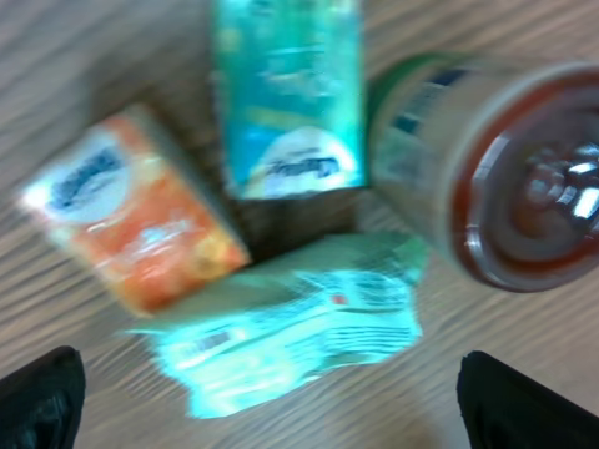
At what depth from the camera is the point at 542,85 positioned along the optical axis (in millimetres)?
102

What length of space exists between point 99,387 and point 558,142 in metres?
0.222

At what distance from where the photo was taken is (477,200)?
0.357ft

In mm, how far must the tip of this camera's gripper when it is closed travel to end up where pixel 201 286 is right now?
67

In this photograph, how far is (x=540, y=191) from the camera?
115 mm

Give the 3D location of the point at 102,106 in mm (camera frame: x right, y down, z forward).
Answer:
(-76, -46, 152)

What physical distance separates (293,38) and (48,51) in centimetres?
9.0

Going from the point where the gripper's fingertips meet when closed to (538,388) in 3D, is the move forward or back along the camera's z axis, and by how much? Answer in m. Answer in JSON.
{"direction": "back", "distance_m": 0.021}

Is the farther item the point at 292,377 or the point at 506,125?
the point at 292,377

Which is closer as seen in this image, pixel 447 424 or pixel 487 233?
pixel 487 233

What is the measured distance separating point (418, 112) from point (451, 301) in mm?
137

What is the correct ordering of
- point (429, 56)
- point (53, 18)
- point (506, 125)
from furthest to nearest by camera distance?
1. point (429, 56)
2. point (53, 18)
3. point (506, 125)

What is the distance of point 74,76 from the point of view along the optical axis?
0.478 feet

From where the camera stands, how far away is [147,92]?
0.504 feet

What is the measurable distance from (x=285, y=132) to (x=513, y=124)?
0.229 feet

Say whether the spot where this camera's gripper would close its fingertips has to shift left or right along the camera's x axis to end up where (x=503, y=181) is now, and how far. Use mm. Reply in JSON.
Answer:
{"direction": "right", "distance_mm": 59}

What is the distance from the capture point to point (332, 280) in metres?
0.158

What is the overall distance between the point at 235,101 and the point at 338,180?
0.153 feet

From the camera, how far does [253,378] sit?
0.160 meters

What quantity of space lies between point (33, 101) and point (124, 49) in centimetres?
4.0

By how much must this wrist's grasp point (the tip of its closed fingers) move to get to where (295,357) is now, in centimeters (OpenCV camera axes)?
(0.3, 1.8, 6.6)

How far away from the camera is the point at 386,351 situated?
172 mm

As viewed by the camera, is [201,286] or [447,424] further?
[447,424]

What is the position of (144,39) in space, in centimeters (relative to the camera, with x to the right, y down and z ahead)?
(-5.8, -6.9, 14.6)

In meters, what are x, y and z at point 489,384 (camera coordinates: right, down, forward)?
(0.038, 0.033, 0.083)

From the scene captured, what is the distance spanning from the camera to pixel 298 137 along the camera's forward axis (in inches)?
5.59

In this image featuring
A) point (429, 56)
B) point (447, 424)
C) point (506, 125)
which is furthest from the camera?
point (447, 424)
